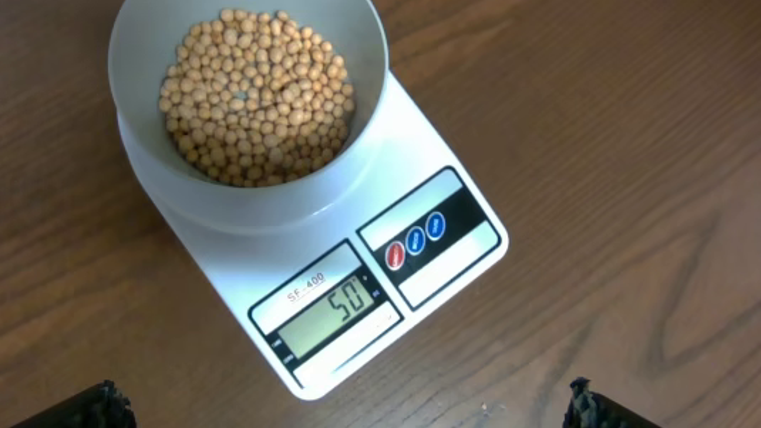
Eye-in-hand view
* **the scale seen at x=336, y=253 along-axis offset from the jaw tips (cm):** 15.5
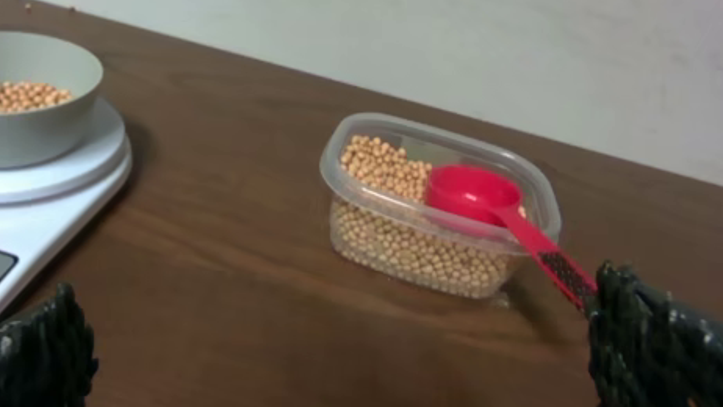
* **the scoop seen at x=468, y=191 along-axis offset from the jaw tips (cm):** 24.0
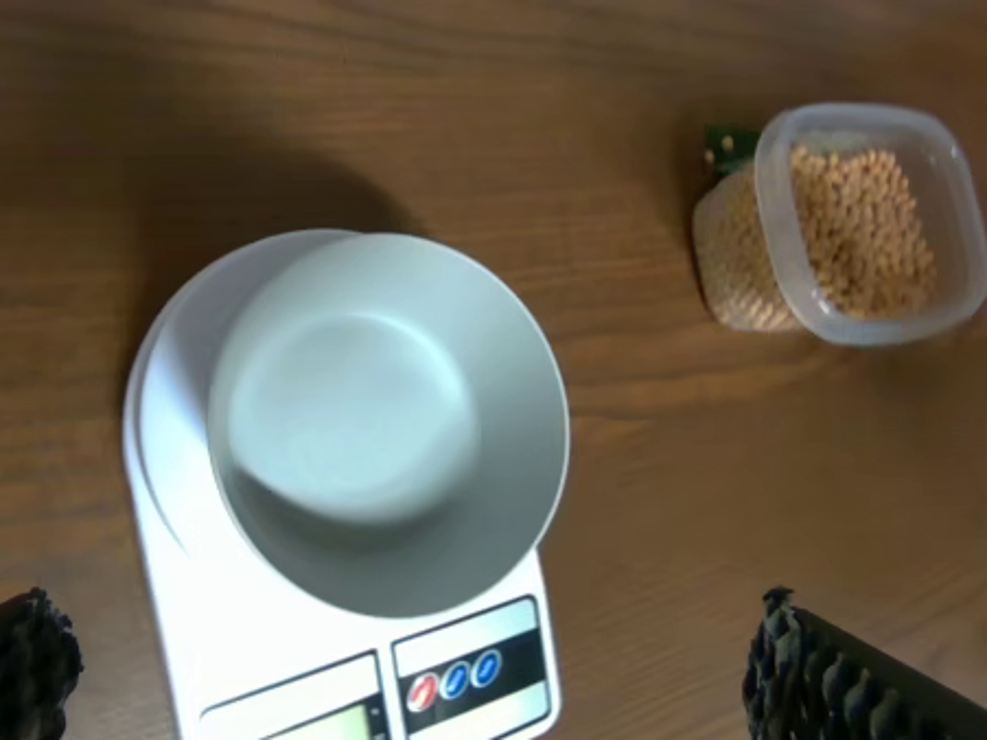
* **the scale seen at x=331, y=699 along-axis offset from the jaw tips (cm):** 11.4
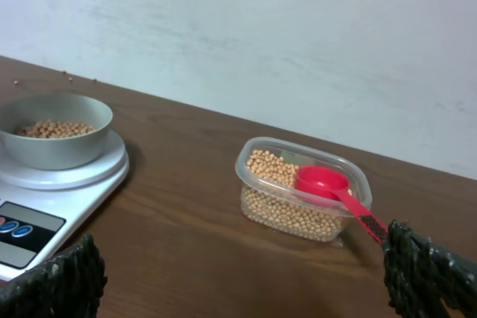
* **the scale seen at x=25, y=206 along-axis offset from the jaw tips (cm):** 16.0
